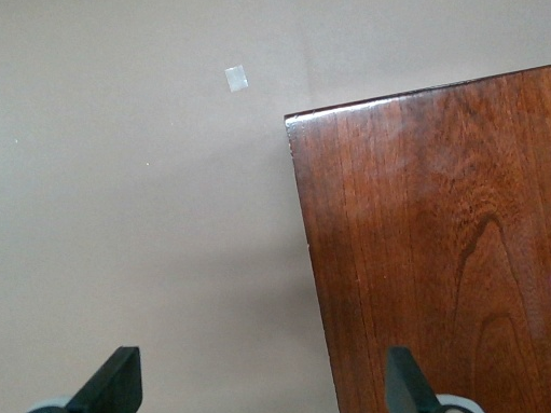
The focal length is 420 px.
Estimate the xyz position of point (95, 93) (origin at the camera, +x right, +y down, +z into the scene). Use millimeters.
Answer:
(-241, -151, 564)

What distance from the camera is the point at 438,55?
1.738 ft

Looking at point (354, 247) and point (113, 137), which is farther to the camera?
point (113, 137)

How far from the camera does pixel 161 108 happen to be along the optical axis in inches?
22.09

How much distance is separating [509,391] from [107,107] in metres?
0.567

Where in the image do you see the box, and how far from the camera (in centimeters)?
(458, 255), 35.5 centimeters

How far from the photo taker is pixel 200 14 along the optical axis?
1.776 ft

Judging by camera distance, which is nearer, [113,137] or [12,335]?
[113,137]

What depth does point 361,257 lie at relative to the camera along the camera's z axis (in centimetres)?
35.9

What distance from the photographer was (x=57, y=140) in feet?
1.889

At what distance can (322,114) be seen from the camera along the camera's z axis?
1.133 feet

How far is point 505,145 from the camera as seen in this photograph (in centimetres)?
34.0

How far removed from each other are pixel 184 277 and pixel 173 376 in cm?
15.2

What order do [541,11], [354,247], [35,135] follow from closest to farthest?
[354,247] < [541,11] < [35,135]

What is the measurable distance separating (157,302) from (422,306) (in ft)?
1.251

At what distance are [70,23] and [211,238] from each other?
13.37 inches

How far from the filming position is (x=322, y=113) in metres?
0.345

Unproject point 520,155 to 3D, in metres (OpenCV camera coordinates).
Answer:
(0.205, -0.042, 0.340)
